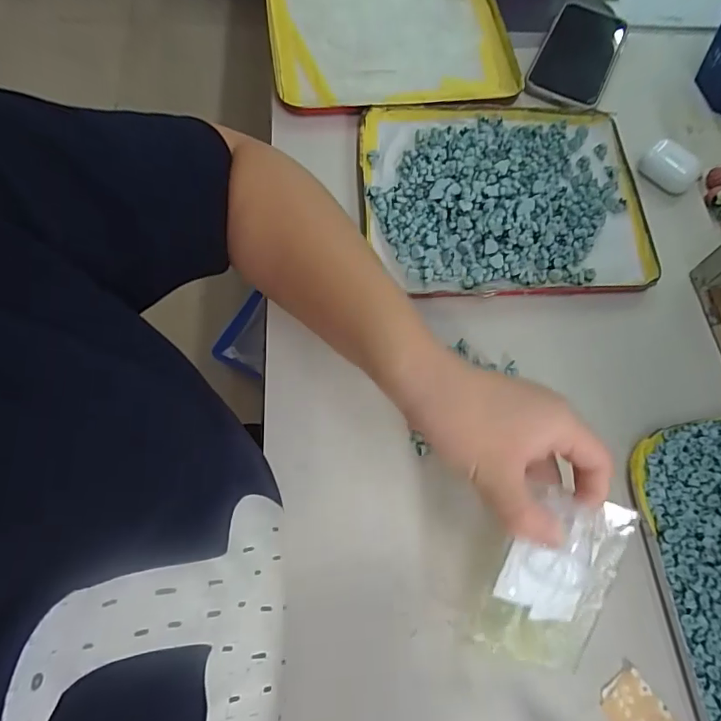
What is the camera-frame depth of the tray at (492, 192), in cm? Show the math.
Opposite edges: (362, 202), (642, 204)
Real size across the line of sight ~ 24.7 cm
Apparent size = sqrt((642 - 362)**2 + (204 - 202)**2) = 280 px
Focal length ~ 490 px
Distance = focal length * real size / apparent size = 490 * 24.7 / 280 = 43.2 cm
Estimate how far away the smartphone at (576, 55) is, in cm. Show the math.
Opposite edges: (596, 8), (556, 104)
Real size across the line of sight ~ 11.0 cm
Apparent size = sqrt((596 - 556)**2 + (104 - 8)**2) = 104 px
Distance = focal length * real size / apparent size = 490 * 11.0 / 104 = 51.8 cm
